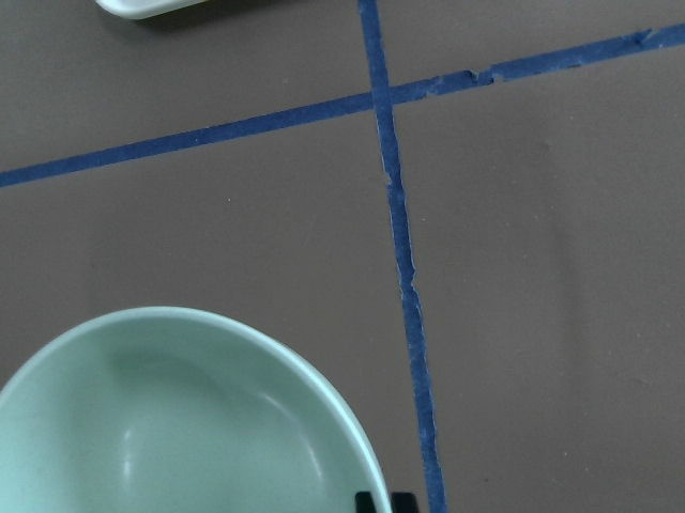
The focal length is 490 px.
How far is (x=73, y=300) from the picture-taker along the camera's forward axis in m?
0.326

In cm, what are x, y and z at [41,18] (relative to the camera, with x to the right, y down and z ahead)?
(-20.0, -15.7, 32.5)

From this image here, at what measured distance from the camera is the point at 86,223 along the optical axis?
32.2 cm

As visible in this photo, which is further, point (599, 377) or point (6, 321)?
point (6, 321)

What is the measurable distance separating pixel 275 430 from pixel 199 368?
0.039 metres

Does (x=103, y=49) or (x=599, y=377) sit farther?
(x=103, y=49)

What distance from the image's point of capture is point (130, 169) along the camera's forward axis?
0.313 metres

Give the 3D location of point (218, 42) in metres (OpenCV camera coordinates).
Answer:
(-0.075, -0.127, 0.296)

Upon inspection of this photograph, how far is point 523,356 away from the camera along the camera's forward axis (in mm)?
261

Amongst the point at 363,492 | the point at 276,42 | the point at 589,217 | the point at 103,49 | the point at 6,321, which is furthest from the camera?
the point at 6,321

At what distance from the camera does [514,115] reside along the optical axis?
258 millimetres

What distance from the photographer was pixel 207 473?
0.637 feet

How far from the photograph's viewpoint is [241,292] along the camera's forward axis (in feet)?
0.978

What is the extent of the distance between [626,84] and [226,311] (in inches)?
9.82

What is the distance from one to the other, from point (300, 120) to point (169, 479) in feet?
0.638

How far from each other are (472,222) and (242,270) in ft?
0.448

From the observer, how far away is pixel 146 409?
0.644 feet

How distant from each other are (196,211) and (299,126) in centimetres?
8.2

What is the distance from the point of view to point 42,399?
188 mm

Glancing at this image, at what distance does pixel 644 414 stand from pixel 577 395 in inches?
1.28

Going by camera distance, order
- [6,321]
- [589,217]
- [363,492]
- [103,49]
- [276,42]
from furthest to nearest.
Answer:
[6,321], [103,49], [276,42], [589,217], [363,492]

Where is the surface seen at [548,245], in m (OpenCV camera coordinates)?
(0.106, -0.005, 0.257)

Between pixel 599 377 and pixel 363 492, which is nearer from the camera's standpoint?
pixel 363 492
